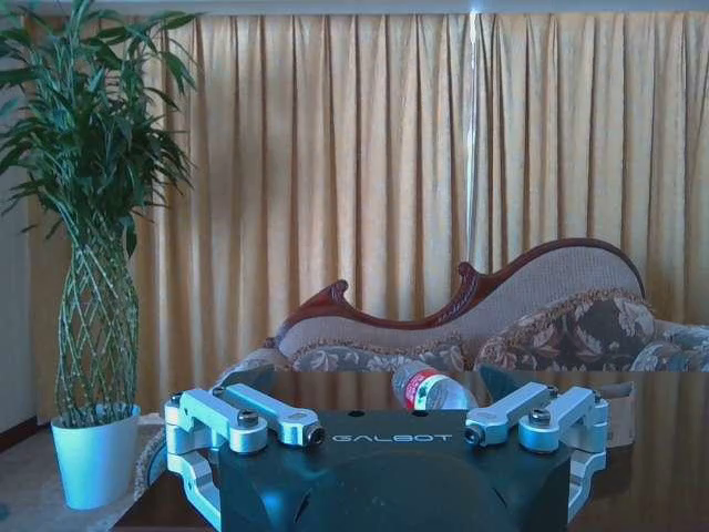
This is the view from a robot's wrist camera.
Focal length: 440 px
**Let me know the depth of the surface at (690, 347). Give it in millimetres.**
1509

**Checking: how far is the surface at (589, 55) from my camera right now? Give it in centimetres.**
244.0

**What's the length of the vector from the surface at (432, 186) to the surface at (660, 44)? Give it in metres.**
1.521

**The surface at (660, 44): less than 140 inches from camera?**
yes

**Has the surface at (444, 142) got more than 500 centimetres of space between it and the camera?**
no

